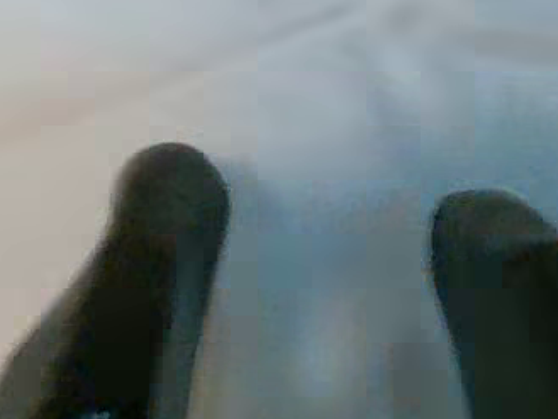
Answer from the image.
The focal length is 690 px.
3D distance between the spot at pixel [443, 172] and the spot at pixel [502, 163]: 13 mm
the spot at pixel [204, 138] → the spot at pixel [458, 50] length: 53 mm
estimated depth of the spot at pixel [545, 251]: 78 mm
